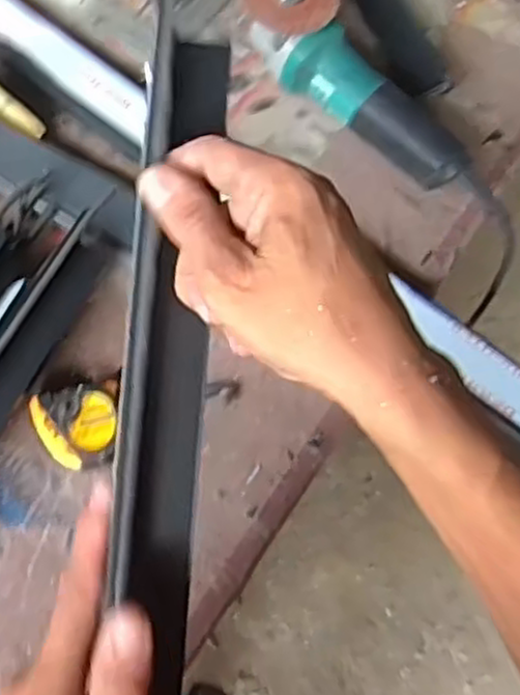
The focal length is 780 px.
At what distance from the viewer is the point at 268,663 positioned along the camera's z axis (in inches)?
49.47

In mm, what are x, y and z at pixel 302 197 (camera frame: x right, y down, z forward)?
(16, -60, 309)

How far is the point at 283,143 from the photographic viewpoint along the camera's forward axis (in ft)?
2.574

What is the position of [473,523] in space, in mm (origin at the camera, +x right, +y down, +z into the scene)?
(78, 65, 318)

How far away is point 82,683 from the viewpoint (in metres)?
0.326

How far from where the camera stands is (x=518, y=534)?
0.313 meters

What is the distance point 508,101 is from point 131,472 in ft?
2.111

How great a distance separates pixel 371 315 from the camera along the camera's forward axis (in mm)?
303

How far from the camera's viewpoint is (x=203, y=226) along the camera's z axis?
1.053 feet

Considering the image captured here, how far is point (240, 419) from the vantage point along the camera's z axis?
0.673m

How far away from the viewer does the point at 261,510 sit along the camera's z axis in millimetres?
662

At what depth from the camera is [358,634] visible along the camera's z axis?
130.3 centimetres

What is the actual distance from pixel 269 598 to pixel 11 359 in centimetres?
77.7

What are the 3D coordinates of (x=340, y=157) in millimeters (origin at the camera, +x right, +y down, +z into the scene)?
(76, -189, 770)

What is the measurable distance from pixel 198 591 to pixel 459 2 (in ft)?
2.177
